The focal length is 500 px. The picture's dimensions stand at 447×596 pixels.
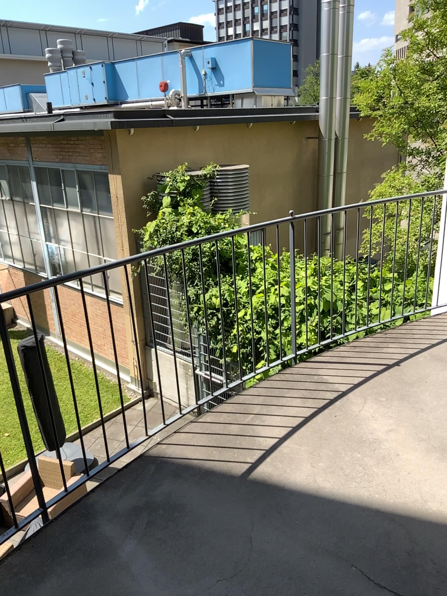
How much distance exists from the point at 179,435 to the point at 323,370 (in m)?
1.13

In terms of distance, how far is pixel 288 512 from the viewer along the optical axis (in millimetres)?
2125

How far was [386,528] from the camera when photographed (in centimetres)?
202

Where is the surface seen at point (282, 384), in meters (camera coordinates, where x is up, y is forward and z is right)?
(-0.59, 3.15, 0.38)

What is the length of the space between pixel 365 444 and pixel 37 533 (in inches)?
62.6

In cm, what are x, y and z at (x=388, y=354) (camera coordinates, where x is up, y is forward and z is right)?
(-44, 349, 117)

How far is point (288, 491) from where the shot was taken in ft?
7.37

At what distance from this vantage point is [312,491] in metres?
2.24

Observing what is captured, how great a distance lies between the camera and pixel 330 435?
2.62 meters

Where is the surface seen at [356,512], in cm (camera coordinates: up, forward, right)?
(-94, 211, 57)

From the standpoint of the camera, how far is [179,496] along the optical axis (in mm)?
2244

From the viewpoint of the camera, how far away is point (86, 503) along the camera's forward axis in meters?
2.22

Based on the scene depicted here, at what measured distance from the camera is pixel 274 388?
3107 millimetres

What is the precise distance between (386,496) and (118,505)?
1.19 meters

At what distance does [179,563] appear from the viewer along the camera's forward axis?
1.90 meters
